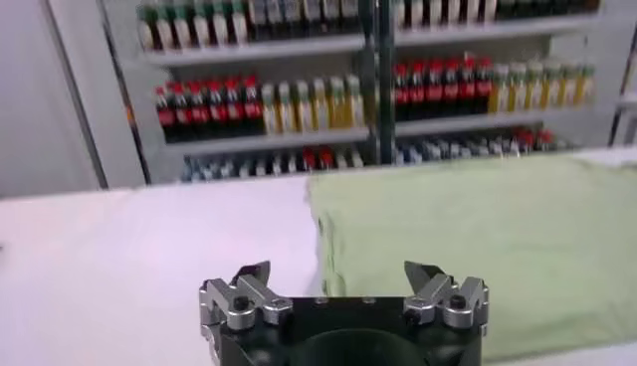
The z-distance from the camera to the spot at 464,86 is 1.28 metres.
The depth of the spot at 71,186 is 2.09 metres.
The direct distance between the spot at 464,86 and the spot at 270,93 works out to 0.76 metres.
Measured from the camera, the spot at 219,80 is 1.28 metres away.
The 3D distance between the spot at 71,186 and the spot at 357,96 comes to 1.94 metres.
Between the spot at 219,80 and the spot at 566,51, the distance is 1.40 metres.
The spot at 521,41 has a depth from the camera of 1.30 metres.
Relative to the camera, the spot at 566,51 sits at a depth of 1.32 metres.
